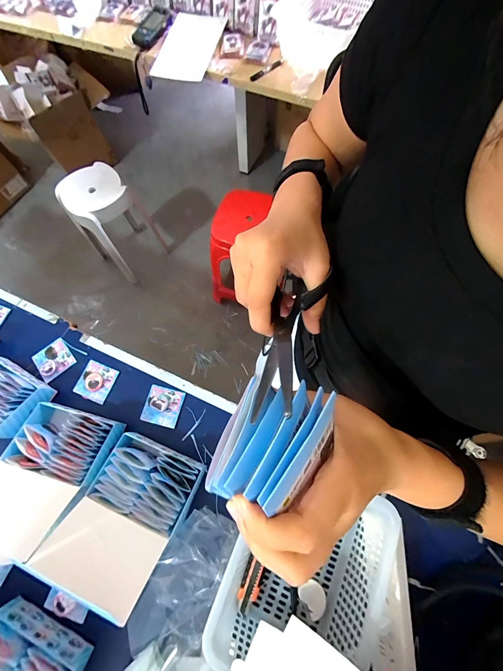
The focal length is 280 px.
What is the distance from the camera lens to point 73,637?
41.4 cm

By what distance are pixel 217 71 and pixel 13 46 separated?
172.0 centimetres

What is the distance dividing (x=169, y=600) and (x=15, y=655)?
202 mm

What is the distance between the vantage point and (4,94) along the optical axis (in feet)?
4.488

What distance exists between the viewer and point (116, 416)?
524mm

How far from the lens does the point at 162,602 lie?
0.410 meters

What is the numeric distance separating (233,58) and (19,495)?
1255mm

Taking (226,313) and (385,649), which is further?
(226,313)

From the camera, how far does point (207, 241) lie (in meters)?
1.618

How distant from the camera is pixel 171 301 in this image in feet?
4.612

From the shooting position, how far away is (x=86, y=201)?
3.662 feet

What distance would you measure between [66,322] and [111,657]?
58.3cm

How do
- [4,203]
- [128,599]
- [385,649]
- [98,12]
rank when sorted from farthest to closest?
1. [4,203]
2. [98,12]
3. [385,649]
4. [128,599]

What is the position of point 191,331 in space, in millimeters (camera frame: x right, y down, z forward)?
(-298, -22, 1364)

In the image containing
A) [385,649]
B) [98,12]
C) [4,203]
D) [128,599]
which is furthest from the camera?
[4,203]

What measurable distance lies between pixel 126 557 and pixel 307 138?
1.871 feet

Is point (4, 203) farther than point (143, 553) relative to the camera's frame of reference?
Yes

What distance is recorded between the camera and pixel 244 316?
4.511 ft

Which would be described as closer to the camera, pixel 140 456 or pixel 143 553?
pixel 143 553

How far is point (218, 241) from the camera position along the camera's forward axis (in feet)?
3.448

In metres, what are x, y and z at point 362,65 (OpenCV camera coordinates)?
(0.091, -0.223, 0.228)

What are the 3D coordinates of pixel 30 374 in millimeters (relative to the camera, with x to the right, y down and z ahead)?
(-423, 74, 528)

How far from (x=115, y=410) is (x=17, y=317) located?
1.064 feet
